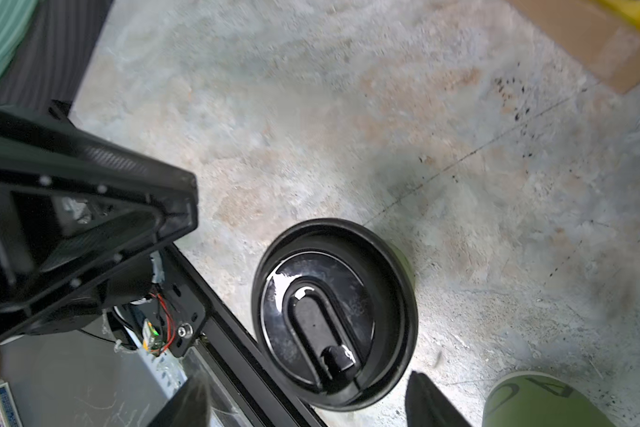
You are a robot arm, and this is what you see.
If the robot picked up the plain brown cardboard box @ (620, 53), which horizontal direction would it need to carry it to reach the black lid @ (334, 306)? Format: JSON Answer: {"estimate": "left"}
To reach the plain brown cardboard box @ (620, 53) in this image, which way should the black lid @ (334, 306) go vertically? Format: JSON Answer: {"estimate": "up"}
